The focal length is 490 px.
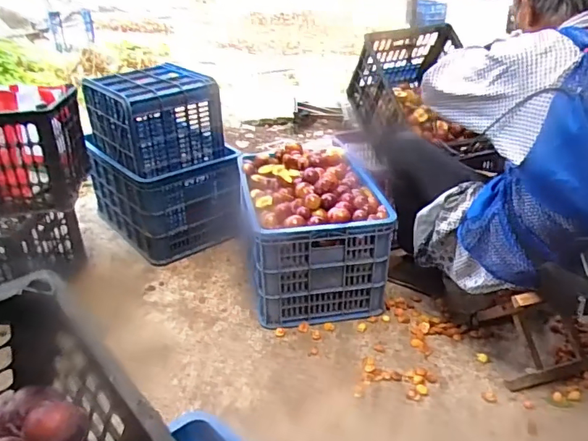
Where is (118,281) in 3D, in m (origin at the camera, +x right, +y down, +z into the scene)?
(-0.555, 0.192, 1.543)

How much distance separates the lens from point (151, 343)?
1248 millimetres

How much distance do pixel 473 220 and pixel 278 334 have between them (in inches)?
23.19

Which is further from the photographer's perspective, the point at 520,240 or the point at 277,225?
the point at 277,225

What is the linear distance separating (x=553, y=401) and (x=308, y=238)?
0.68 meters

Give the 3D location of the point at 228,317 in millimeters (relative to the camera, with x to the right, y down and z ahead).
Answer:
(-189, 278, 1404)

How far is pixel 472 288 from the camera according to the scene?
114.3cm

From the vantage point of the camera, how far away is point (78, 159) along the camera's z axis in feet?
5.54

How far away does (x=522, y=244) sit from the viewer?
3.338 feet

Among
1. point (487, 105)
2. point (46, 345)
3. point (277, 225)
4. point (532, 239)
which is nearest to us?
point (46, 345)

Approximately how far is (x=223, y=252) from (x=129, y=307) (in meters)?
0.45

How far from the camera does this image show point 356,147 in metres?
1.86

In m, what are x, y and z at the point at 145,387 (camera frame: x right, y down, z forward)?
(-0.341, 0.383, 1.120)

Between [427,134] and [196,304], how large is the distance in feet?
3.18

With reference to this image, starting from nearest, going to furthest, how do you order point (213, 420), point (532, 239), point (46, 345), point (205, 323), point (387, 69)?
point (46, 345) < point (213, 420) < point (532, 239) < point (205, 323) < point (387, 69)

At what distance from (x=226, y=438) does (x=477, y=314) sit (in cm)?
95.5

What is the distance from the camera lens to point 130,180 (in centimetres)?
166.9

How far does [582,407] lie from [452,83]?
2.599 ft

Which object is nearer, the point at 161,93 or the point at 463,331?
the point at 463,331

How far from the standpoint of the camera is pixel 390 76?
181.7cm

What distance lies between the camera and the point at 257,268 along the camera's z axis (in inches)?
51.45

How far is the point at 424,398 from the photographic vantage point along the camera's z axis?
1.12 metres

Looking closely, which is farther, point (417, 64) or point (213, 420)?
point (417, 64)
